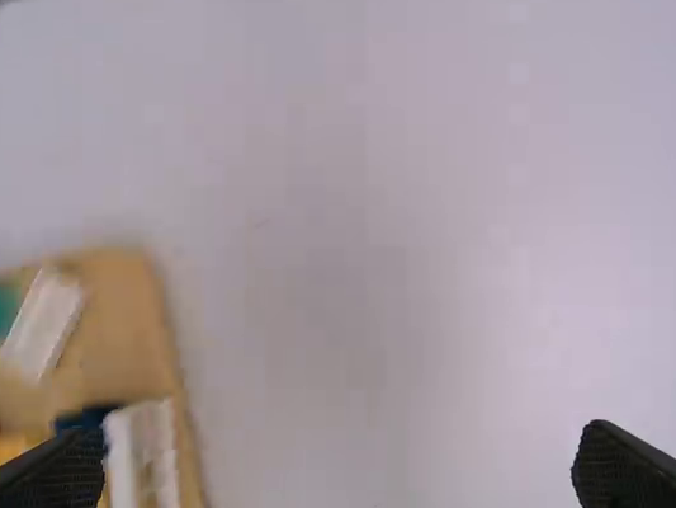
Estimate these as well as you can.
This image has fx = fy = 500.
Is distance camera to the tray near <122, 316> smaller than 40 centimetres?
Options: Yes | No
Yes
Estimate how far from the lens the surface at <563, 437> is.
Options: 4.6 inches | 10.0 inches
10.0 inches
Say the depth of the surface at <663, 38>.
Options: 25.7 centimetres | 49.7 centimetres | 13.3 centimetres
25.7 centimetres
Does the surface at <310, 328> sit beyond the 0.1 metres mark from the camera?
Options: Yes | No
Yes
